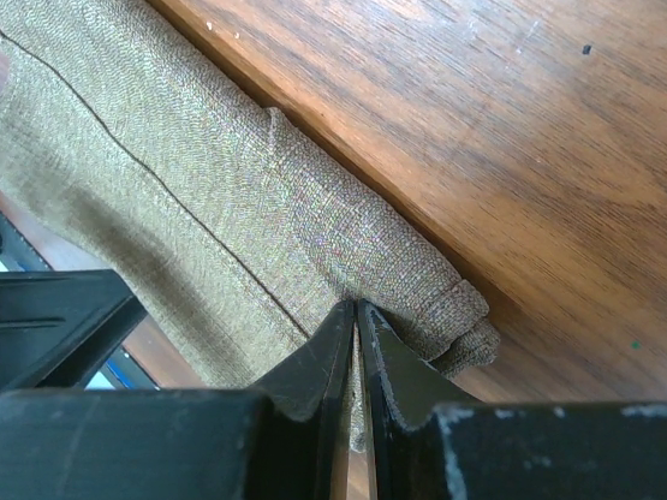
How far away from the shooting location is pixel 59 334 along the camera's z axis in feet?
0.739

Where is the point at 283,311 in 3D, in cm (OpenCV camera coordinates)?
(-1.9, 2.3, 17.7)

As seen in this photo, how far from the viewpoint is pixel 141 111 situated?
0.173 metres

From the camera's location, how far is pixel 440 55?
9.7 cm

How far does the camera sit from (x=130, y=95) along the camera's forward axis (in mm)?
171

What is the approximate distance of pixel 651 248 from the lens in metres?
0.088

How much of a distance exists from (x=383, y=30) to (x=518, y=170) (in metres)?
0.042

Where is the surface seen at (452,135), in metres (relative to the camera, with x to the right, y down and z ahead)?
(0.027, -0.026, 0.105)

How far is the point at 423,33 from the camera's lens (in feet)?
0.320

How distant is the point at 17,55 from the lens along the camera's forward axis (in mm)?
211

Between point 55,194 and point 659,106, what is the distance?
266mm

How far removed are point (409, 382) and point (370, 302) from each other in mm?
52

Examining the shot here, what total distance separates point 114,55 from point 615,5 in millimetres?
153

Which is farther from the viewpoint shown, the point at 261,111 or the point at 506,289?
the point at 261,111

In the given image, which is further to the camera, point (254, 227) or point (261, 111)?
point (254, 227)

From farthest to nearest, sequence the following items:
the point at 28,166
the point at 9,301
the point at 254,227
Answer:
the point at 28,166 > the point at 9,301 > the point at 254,227

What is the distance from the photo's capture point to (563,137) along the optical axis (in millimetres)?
89
